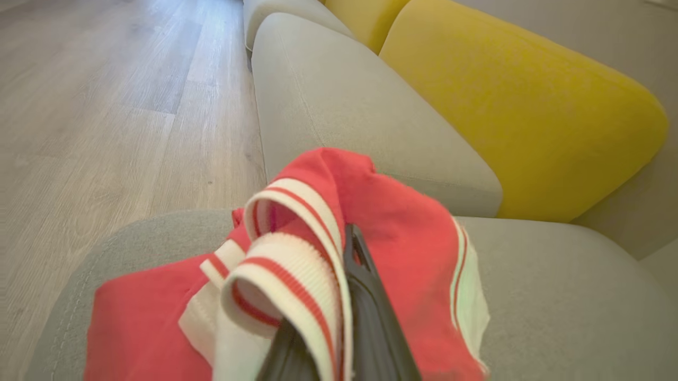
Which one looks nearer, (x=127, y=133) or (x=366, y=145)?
(x=366, y=145)

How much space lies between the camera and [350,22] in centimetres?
163.8

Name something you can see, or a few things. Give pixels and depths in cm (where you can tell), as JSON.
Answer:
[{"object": "yellow back cushion", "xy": [503, 106], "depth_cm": 72.4}, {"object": "seat", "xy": [556, 296], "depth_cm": 35.7}, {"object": "red clothing", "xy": [408, 228]}]

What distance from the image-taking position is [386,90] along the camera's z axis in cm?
78.7

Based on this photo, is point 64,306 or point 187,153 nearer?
point 64,306

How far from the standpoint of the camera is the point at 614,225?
0.677 metres

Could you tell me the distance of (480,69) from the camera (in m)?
0.808

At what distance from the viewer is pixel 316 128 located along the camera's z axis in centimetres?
49.5

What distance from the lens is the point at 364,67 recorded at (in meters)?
0.897

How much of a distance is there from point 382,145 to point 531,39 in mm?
616

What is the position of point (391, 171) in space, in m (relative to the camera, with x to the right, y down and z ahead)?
(0.098, -0.033, 0.479)

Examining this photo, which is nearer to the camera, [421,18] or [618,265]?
[618,265]

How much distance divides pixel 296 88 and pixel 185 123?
0.519 metres

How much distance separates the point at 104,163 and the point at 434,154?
32.30 inches

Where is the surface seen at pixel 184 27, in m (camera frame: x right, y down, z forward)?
(-0.919, -0.970, 1.535)

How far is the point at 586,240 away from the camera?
1.815 ft

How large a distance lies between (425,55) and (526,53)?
1.320 ft

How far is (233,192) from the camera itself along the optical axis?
756mm
